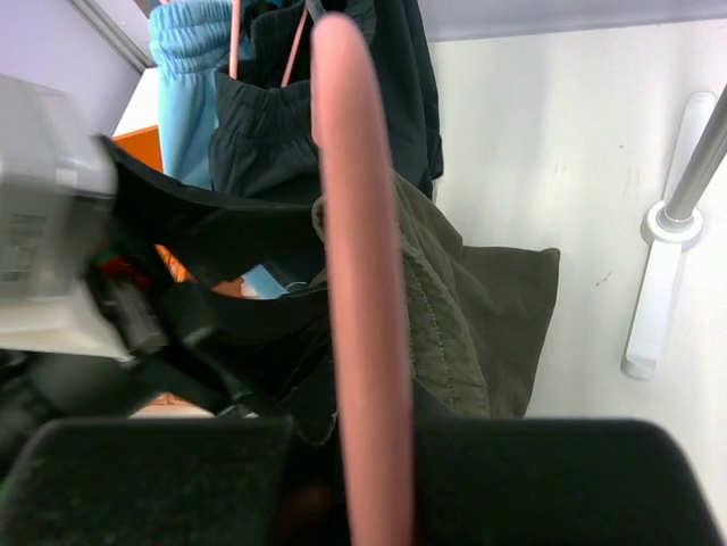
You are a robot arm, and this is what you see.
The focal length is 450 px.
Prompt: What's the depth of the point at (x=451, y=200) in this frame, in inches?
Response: 24.5 in.

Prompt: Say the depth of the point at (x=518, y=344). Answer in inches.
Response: 19.6 in.

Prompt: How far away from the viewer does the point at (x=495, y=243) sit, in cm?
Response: 57.9 cm.

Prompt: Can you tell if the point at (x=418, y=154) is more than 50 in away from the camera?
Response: No.

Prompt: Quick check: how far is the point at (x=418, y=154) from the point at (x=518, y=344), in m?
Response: 0.255 m.

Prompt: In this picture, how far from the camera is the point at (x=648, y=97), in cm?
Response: 59.2 cm.

